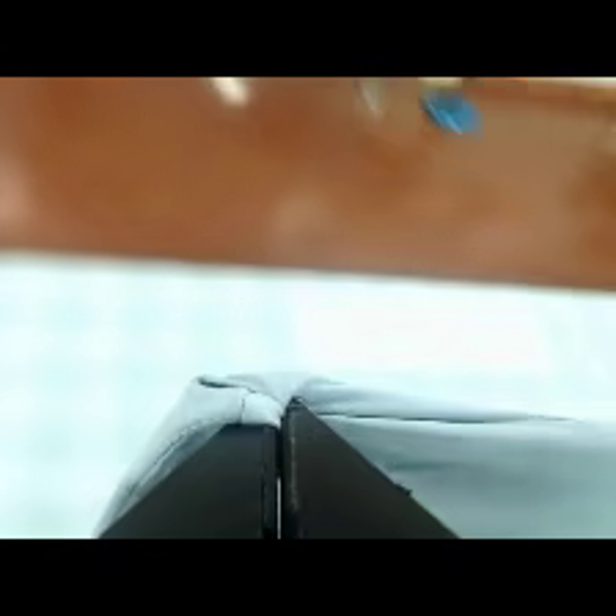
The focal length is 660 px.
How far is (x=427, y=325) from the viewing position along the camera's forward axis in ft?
2.570

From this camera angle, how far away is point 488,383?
0.755 meters

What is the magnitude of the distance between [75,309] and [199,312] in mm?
129

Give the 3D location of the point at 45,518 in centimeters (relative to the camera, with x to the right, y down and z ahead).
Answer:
(-19.9, 16.4, 54.3)

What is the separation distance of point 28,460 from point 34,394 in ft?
0.213

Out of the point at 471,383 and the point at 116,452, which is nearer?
the point at 116,452

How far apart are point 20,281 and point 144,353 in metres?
0.146

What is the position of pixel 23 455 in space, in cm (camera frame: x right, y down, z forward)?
(-22.7, 11.7, 56.8)

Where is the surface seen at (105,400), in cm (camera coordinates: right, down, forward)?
(-17.0, 7.6, 62.0)

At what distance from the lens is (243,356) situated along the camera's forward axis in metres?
0.690

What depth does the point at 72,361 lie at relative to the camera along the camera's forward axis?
25.08 inches

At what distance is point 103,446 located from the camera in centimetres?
59.2

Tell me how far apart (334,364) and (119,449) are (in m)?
0.245

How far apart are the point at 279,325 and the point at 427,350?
0.578 feet

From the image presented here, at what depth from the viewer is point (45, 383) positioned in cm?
61.2

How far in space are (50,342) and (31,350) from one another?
0.84 inches

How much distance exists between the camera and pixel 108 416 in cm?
61.1

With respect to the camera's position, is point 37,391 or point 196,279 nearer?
point 37,391

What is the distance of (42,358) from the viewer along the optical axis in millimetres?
627

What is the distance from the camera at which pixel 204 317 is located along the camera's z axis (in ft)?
2.354

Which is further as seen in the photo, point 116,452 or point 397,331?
point 397,331
